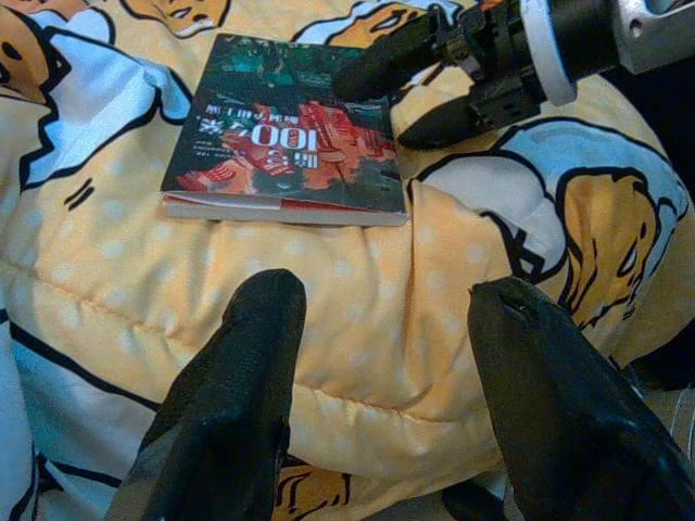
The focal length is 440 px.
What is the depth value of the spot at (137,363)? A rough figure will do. 210 millimetres
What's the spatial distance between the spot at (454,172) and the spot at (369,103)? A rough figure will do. 91 millimetres
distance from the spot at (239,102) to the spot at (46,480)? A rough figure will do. 241 millimetres
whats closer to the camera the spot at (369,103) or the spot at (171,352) the spot at (171,352)
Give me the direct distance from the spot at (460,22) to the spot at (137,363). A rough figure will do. 226 millimetres
